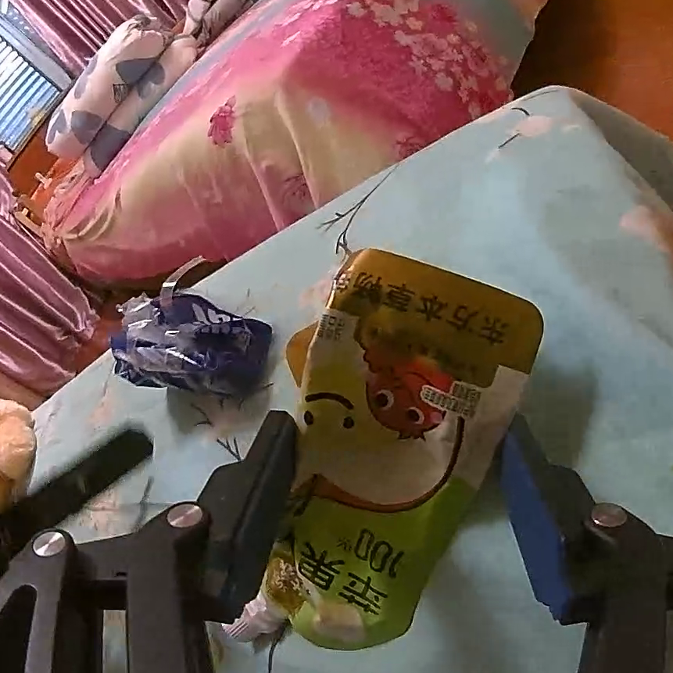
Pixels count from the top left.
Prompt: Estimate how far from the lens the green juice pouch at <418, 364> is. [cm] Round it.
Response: 11 cm

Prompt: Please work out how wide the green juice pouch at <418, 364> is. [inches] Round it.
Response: 2 in

